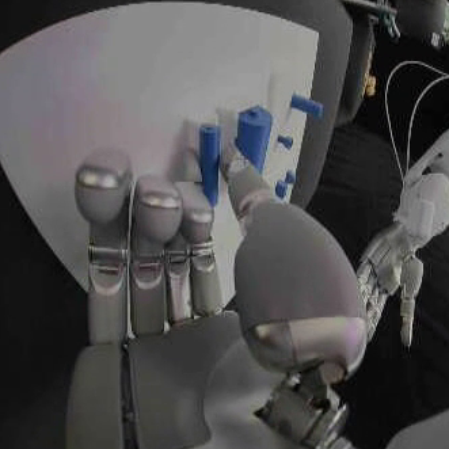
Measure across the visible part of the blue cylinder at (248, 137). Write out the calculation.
Physical span ≈ 2.6 cm
Endpoints: (236, 136), (267, 139)
Span in the image = √((267 − 236)² + (139 − 136)²) = 31 px
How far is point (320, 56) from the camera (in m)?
0.270
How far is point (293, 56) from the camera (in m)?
0.196
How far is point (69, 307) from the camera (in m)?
0.110
